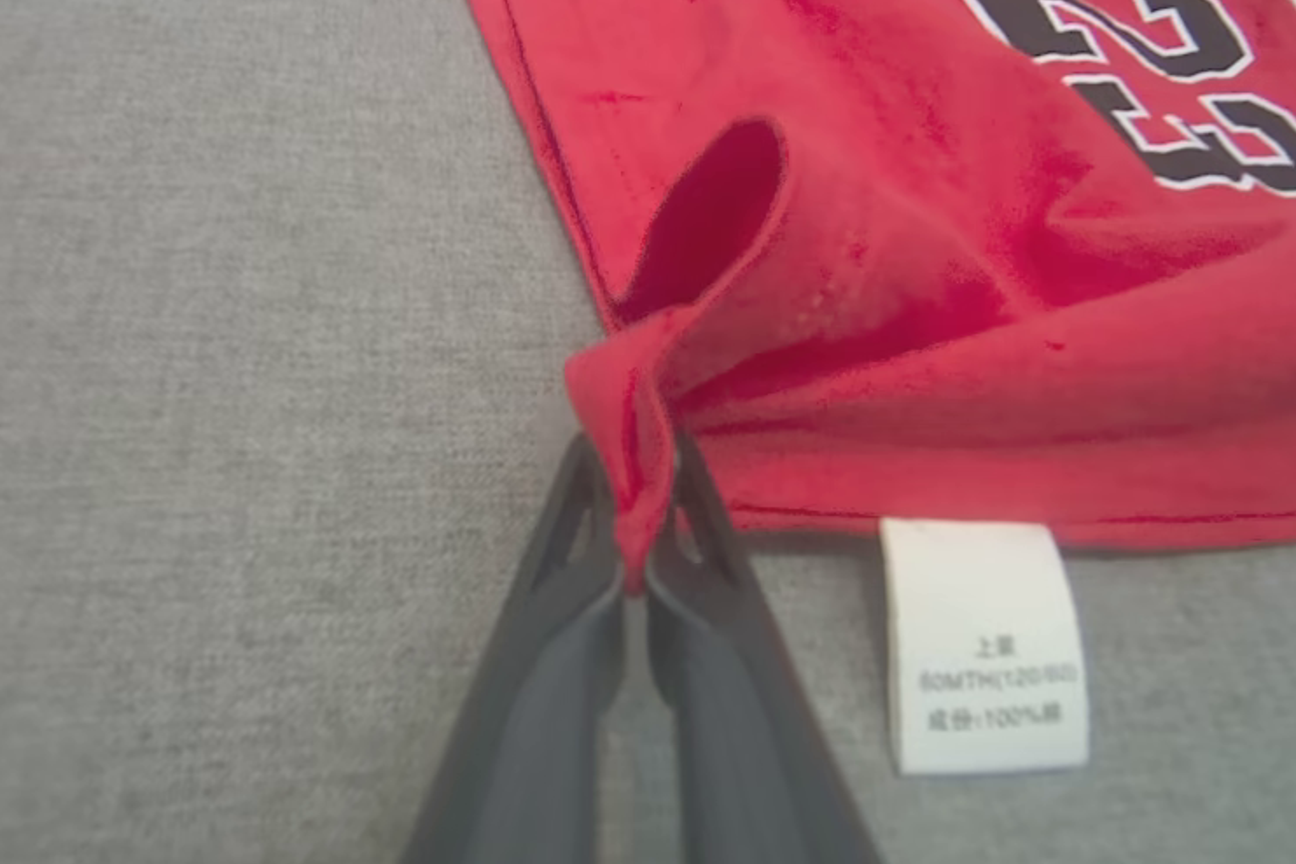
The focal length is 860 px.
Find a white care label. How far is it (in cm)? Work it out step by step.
Position in the image: (987, 644)
Edges: (980, 524), (992, 772)
Apparent size = sqrt((992 - 980)**2 + (772 - 524)**2) = 248 px
Real size ~ 3.1 cm
Depth = focal length * real size / apparent size = 860 * 3.1 / 248 = 10.8 cm
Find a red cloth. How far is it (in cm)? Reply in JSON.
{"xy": [1118, 236], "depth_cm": 15.1}
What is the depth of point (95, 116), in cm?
14.6
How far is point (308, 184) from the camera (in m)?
0.145
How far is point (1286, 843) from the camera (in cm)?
10.8
